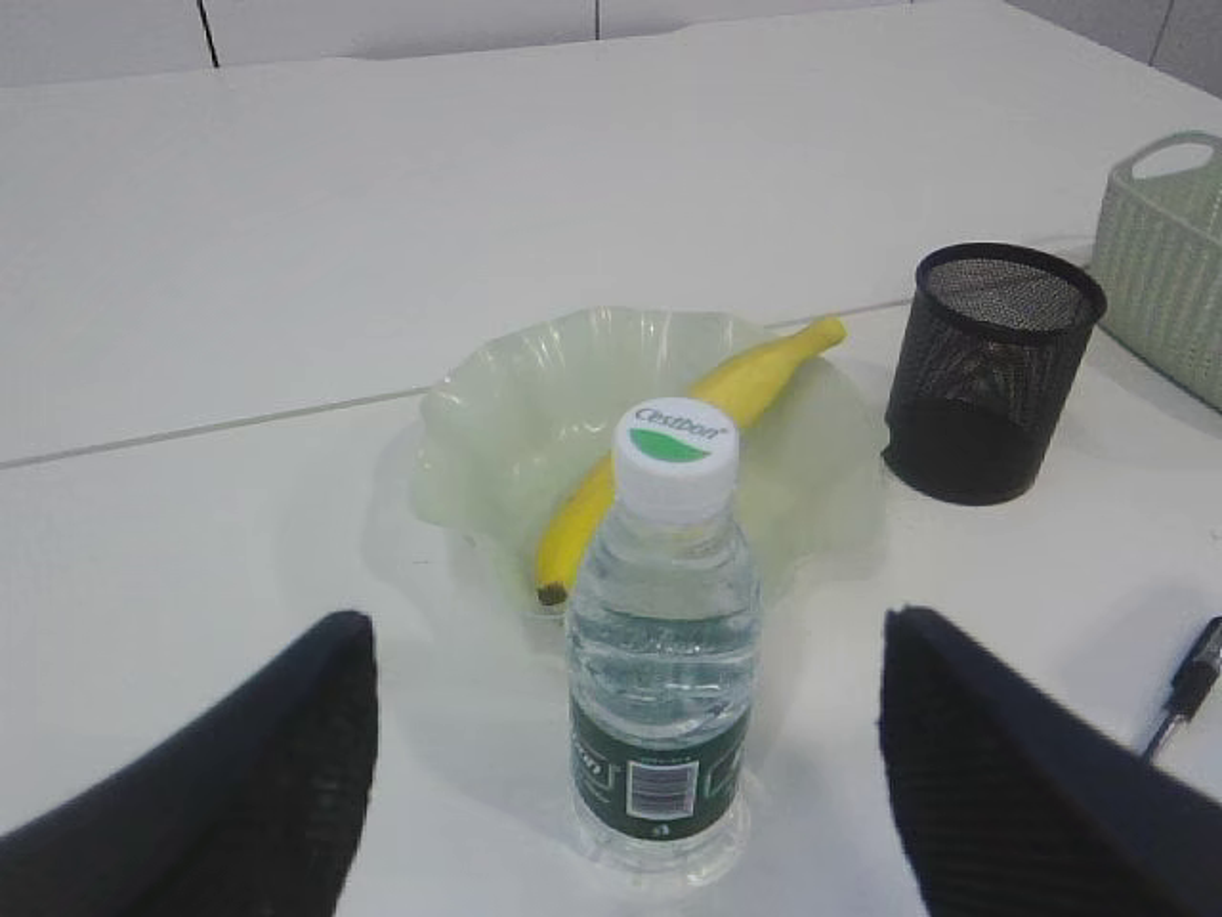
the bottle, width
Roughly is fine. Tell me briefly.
The physical width of the bottle comes out to 5 cm.
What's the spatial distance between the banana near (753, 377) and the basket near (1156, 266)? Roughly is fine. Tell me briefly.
Measured in 3D, the distance from the banana near (753, 377) to the basket near (1156, 266) is 25 cm.
